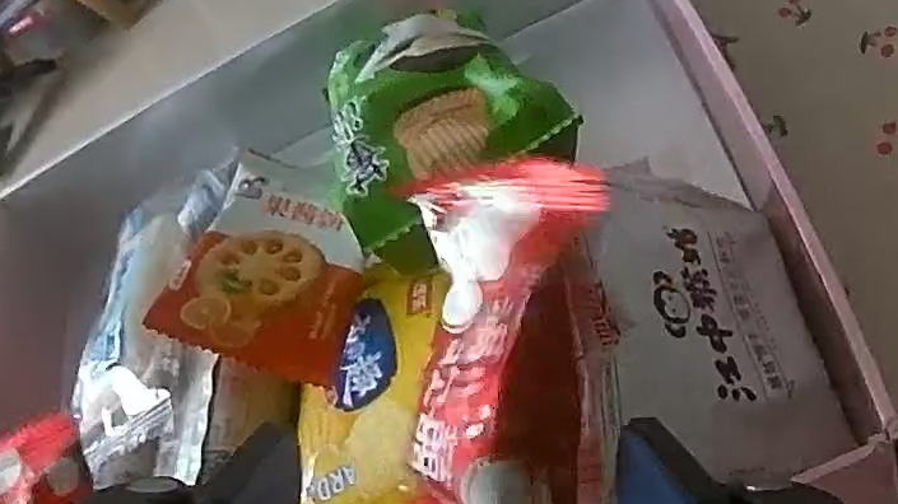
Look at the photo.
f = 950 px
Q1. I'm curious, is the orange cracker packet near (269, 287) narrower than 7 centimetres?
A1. Yep.

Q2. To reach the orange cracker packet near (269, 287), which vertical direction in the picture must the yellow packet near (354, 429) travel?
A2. Up.

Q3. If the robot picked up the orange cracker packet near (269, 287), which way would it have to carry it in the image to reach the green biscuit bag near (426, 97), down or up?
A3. Up.

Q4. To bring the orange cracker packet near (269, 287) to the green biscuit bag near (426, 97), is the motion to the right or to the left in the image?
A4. Right.

